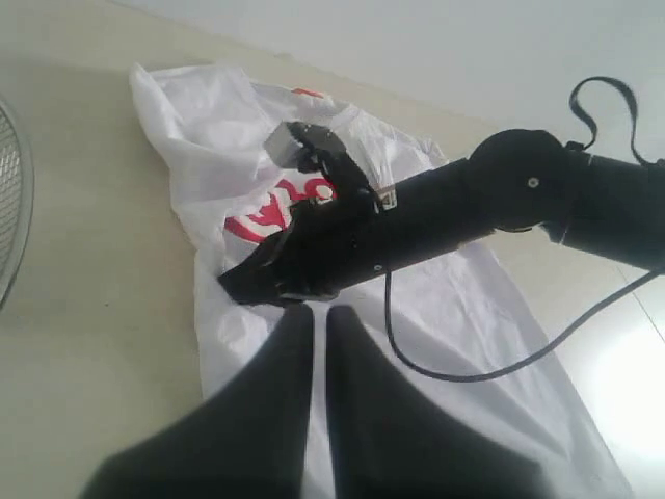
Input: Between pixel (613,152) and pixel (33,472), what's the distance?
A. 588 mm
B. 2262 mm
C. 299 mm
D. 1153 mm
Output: D.
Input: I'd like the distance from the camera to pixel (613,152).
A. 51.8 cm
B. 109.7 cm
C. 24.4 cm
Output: B.
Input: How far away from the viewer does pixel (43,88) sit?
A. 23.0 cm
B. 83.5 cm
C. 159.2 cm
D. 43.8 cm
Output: D.
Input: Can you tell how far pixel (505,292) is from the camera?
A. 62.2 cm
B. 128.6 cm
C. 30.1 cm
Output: A.
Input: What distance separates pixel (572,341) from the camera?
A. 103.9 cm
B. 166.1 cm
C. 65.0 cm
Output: C.
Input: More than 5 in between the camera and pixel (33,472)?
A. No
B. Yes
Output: B.
